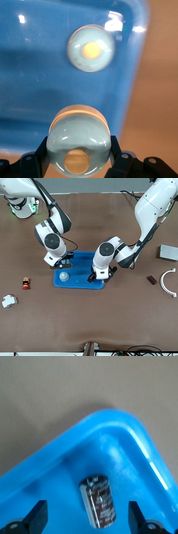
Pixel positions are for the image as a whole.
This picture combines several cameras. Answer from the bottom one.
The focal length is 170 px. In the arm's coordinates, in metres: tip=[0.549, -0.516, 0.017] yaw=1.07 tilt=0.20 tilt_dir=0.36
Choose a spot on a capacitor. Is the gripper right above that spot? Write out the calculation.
Capacitor: at (99, 501)
Going straight down, the gripper lands at: (87, 512)
Offset right in the image ≈ 0.011 m
Offset up in the image ≈ 0.013 m
Image right, in the arm's axes = (cos(yaw), sin(yaw)) = (cos(1.07), sin(1.07)) = (0.480, 0.877)
Image up, in the arm's axes = (-sin(yaw), cos(yaw)) = (-0.877, 0.480)
Move = offset right × image right + offset up × image up = 0.011 × (0.480, 0.877) + 0.013 × (-0.877, 0.480) = (-0.006, 0.016) m
New position = tip + move = (0.549, -0.516) + (-0.006, 0.016) = (0.543, -0.500) m
Length of the move = √((-0.006)² + 0.016²) = 0.017 m
Lined up (within 0.02 m)? 0.017 < 0.02, so yes
